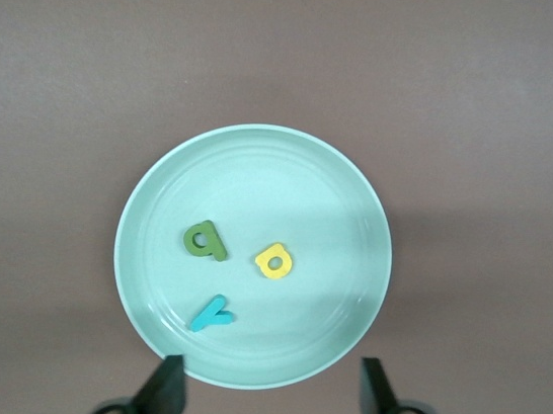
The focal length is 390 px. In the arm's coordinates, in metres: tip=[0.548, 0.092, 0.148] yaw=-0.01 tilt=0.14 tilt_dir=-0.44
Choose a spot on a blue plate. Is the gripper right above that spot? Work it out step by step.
Blue plate: at (270, 184)
Spot straight below the gripper: (262, 276)
Offset right in the image ≈ 0.007 m
Offset up in the image ≈ 0.071 m
Image right, in the arm's axes = (cos(yaw), sin(yaw)) = (cos(-0.01), sin(-0.01)) = (1.000, -0.010)
Image up, in the arm's axes = (-sin(yaw), cos(yaw)) = (0.010, 1.000)
Move = offset right · image right + offset up · image up = 0.007 · (1.000, -0.010) + 0.071 · (0.010, 1.000) = (0.008, 0.071) m
Goal = tip + move = (0.548, 0.092) + (0.008, 0.071) = (0.556, 0.163) m
Length of the move = √(0.008² + 0.071²) = 0.071 m
Lined up (within 0.02 m)? 0.071 ≥ 0.02, so no
